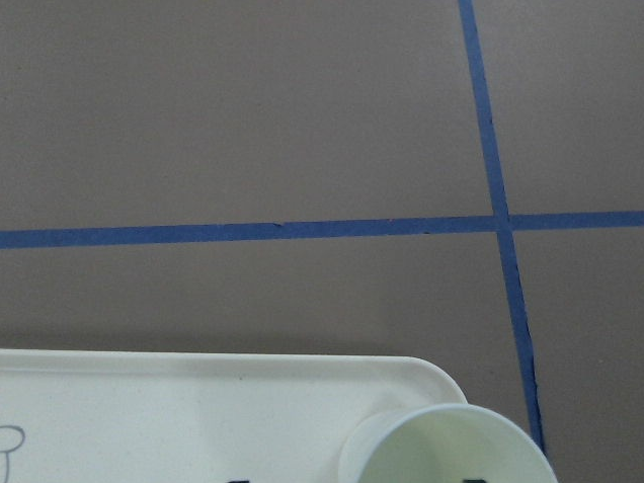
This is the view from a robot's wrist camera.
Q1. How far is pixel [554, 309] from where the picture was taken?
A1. 27.2 cm

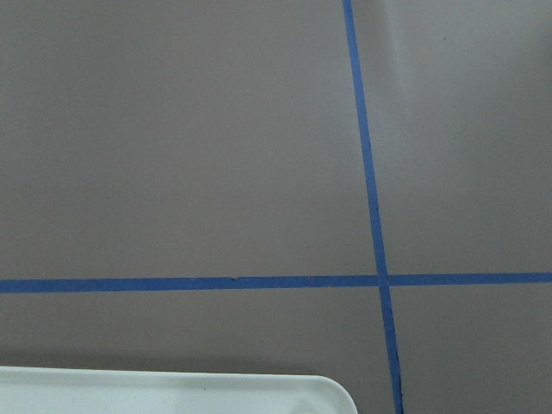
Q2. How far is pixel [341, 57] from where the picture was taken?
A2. 42.9 cm

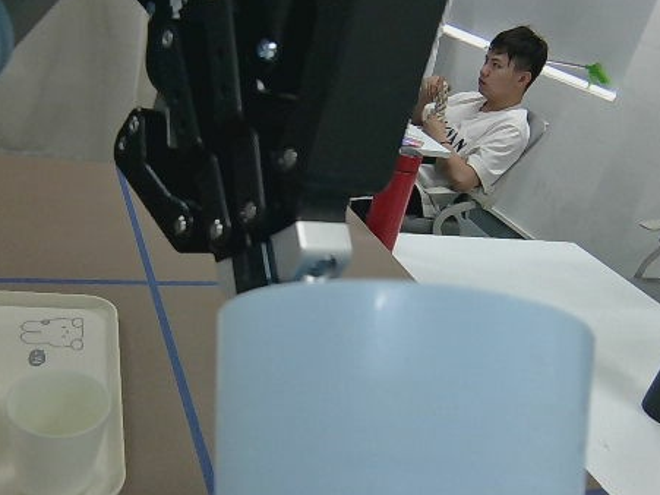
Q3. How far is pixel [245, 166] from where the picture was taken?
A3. 17.8 cm

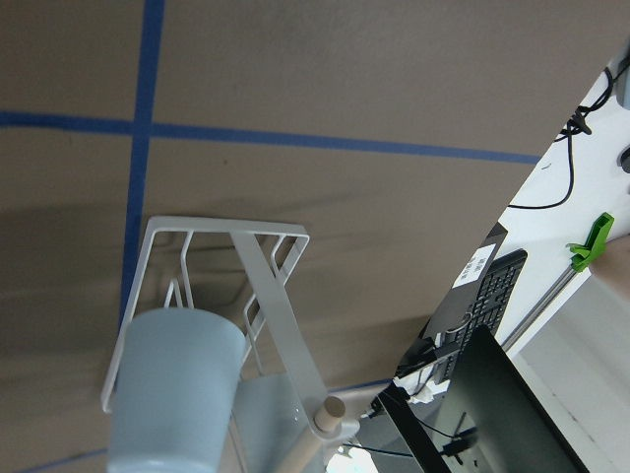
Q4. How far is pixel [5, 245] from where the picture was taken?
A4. 28.7 cm

